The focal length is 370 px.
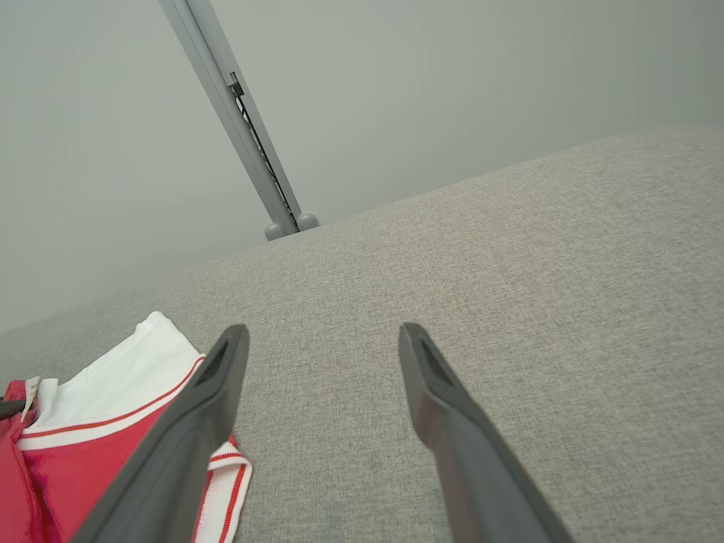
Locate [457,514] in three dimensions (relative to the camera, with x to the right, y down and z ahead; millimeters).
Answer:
(17, 43, 67)

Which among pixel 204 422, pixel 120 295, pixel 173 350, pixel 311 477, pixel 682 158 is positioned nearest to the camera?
pixel 204 422

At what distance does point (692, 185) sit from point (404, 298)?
210mm

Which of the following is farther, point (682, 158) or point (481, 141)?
point (481, 141)

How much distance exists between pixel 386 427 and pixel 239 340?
0.368 ft

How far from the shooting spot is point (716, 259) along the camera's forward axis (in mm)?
209

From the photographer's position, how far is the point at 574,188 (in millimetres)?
308

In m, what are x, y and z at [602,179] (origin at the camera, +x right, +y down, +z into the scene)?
(0.187, -0.072, 0.310)

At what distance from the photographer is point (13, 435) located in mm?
222

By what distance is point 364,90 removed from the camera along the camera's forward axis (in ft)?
1.923

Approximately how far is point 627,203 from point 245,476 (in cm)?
29.7

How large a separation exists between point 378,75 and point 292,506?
1.909ft

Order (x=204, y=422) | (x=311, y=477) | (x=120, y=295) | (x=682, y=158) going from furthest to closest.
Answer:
(x=120, y=295)
(x=682, y=158)
(x=311, y=477)
(x=204, y=422)

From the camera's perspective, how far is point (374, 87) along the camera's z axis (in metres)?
0.585

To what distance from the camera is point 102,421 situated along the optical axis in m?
0.224

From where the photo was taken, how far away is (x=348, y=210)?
0.710 meters

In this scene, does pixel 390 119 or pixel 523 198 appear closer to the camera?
pixel 523 198

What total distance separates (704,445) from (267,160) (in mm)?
639

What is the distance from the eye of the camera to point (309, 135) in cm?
62.1

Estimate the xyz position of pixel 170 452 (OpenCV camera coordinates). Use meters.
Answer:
(-0.034, 0.032, 0.062)

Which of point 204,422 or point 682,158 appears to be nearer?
point 204,422

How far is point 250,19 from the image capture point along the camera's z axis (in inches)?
20.23

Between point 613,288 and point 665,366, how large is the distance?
0.054 m
